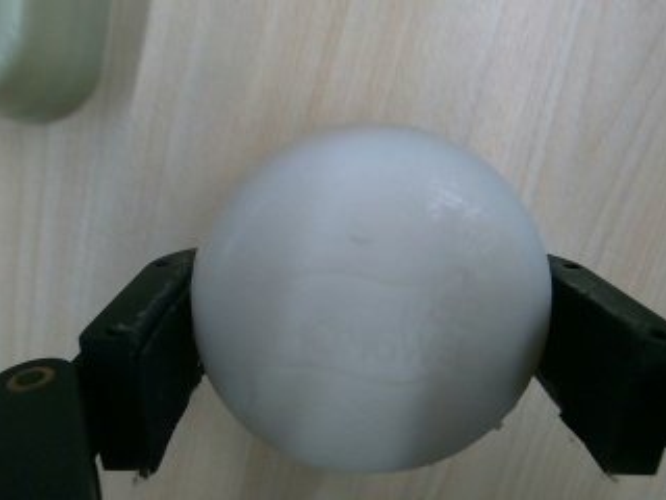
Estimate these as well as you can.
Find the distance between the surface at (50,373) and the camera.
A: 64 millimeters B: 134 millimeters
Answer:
A
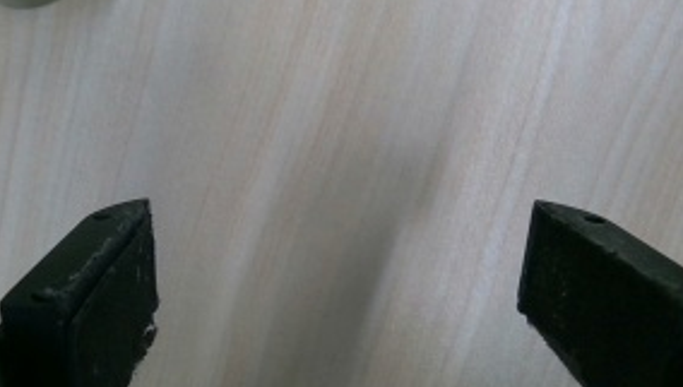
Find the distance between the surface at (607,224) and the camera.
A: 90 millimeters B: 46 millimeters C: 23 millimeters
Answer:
A
